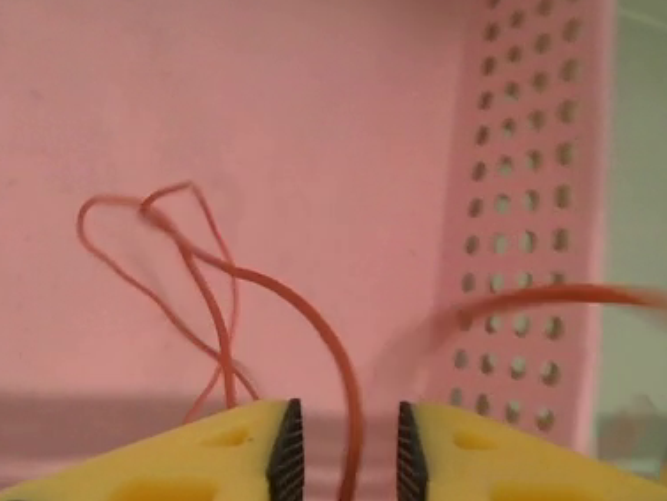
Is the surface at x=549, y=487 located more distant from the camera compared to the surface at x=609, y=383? No.
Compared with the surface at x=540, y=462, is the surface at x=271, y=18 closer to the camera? No.
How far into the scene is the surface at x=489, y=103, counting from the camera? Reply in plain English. The camera is 27.9 cm from the surface at x=489, y=103.
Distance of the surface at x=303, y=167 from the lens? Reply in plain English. It's roughly 26.6 cm from the lens.
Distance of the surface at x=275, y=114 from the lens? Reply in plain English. Looks like 26.2 cm.
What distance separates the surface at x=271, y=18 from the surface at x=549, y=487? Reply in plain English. My estimate is 22.8 cm.
